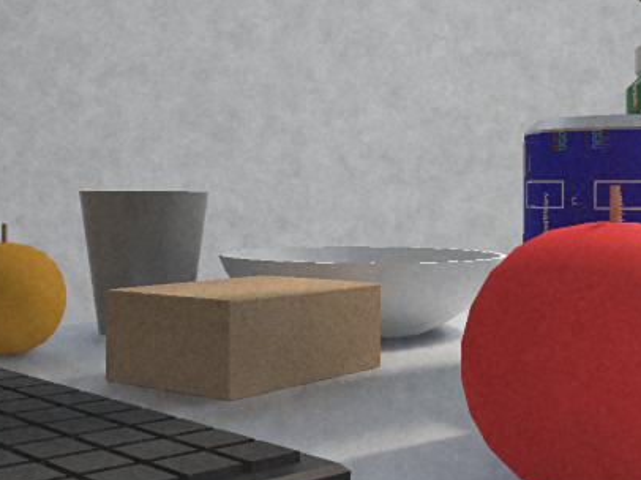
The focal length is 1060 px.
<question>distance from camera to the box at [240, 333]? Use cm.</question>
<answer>43.2 centimeters.</answer>
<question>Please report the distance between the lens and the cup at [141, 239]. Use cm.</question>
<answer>60.3 centimeters.</answer>
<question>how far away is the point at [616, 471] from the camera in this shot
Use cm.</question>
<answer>25.7 centimeters.</answer>
